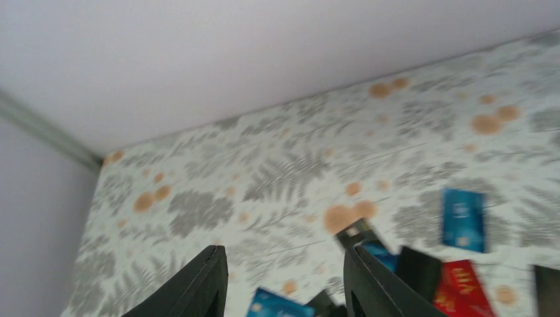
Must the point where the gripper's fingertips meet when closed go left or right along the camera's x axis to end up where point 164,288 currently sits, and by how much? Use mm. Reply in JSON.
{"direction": "left", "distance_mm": 29}

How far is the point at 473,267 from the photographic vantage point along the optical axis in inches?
13.93

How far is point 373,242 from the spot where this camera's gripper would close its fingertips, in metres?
0.34

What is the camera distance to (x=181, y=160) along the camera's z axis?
572 mm

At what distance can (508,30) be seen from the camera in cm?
50.8

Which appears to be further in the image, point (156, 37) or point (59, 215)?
point (59, 215)

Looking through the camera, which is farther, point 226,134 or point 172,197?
point 226,134

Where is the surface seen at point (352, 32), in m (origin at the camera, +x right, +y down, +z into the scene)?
(0.118, -0.208, 0.474)

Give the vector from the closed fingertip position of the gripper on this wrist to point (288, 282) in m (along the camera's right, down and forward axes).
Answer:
(0.009, 0.141, 0.305)

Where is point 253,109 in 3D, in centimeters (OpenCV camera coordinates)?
(-5.7, -9.9, 59.5)

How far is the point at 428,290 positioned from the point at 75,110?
0.65 metres

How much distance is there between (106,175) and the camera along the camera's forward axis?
60.4 cm

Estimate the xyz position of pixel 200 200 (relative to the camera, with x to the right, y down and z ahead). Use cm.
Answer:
(-14.4, 7.6, 51.0)

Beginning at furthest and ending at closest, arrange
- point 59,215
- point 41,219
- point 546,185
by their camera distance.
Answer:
point 59,215
point 41,219
point 546,185

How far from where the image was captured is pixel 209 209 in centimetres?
49.6

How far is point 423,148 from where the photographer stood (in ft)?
1.49

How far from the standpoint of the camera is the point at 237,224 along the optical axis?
467 millimetres

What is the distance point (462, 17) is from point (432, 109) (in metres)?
0.16

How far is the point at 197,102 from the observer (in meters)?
0.56

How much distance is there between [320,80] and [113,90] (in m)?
0.38

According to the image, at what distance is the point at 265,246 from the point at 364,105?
1.009 feet

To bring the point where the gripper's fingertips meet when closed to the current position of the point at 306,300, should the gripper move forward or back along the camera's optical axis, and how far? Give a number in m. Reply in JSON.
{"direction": "forward", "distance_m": 0.287}

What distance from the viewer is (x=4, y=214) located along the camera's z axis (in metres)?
0.45

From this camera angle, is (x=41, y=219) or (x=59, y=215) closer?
(x=41, y=219)

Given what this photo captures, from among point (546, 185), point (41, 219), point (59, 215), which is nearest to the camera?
point (546, 185)

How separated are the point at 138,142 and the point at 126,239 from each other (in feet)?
0.73

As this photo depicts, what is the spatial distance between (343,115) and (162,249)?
0.39 m
